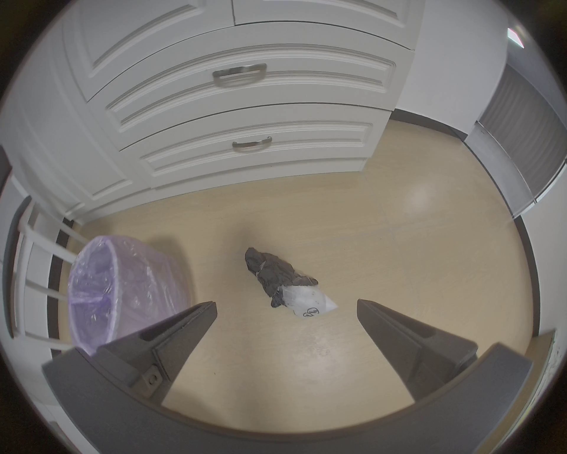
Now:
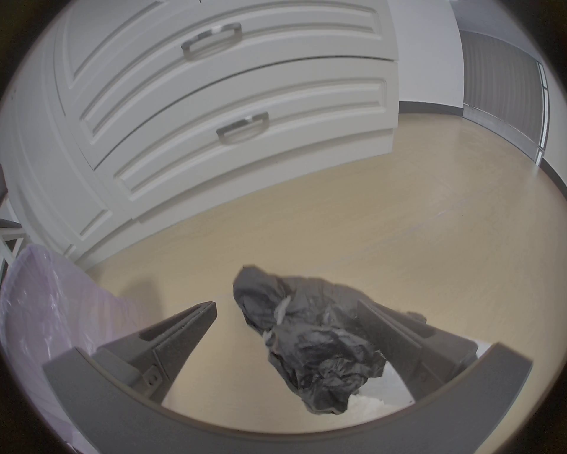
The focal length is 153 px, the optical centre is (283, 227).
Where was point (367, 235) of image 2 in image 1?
[312, 234]
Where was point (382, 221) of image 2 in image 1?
[325, 228]
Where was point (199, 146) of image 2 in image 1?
[217, 149]
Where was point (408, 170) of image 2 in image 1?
[364, 192]
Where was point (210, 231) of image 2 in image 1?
[218, 208]
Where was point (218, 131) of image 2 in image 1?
[233, 144]
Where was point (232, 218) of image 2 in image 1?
[234, 201]
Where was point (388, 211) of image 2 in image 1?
[332, 222]
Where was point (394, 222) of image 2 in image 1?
[331, 230]
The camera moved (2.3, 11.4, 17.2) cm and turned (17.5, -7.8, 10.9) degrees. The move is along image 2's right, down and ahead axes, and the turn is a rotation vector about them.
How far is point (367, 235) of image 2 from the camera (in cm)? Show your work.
Same point in image 1: (312, 234)
Lens distortion: too large to triangulate
Depth by eye ~ 22.6 cm
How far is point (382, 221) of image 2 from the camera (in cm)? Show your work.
Same point in image 1: (325, 228)
Lens distortion: too large to triangulate
Depth by eye ~ 23.5 cm
